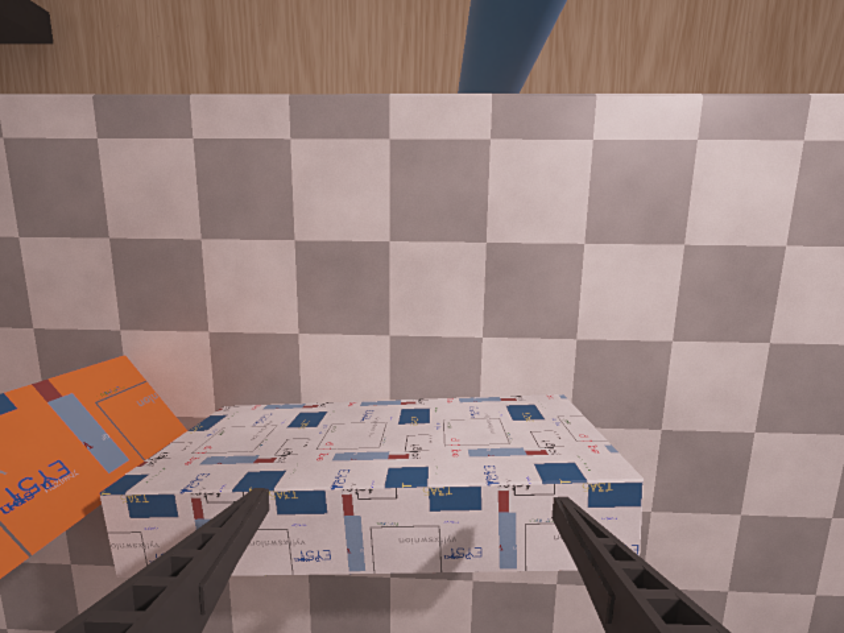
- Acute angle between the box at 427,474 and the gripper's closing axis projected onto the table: 5 deg
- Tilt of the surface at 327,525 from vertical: 90 deg
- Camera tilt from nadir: 9 deg
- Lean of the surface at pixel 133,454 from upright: 0 deg
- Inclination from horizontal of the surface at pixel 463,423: 90 deg
